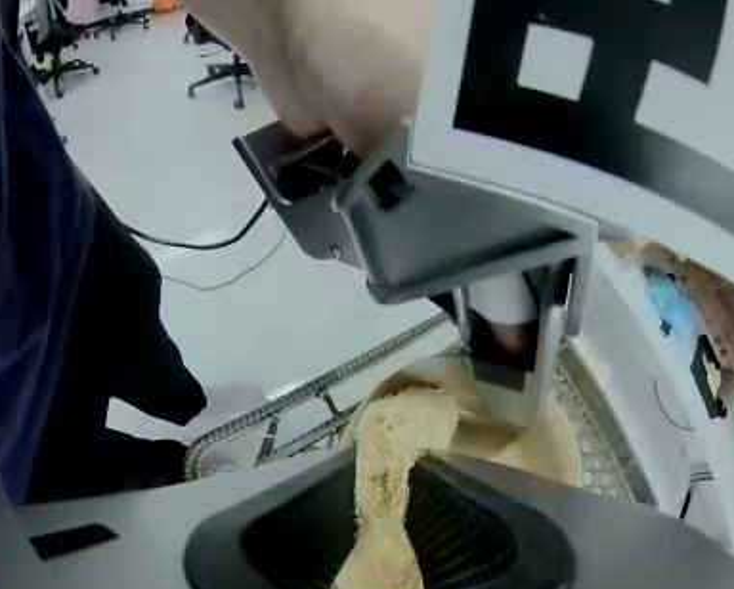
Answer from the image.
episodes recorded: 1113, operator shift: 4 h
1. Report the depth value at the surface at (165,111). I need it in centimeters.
136.2 centimeters
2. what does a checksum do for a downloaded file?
It lets you check that the file wasn't corrupted or changed, by comparing a computed value with the expected one.
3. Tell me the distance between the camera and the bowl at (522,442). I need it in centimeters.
13.7 centimeters
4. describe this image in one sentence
A wrist or gripper camera looks down at a pale, fibrous object at the gripper's edge, over a round container in a wire rack, with a person's arm, a grey bracket and a black-and-white marker above and office chairs on a white floor behind.
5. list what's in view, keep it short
Office chairs, a white floor, a black cable, a person's arm, a grey bracket, a black-and-white marker, a wire rack, a round container and a pale fibrous object.
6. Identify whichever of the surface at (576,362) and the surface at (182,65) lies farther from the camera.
The surface at (182,65)
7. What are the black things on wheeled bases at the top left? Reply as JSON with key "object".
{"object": "office chairs"}
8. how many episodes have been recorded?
1113 episodes
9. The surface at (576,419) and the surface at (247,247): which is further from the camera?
The surface at (247,247)
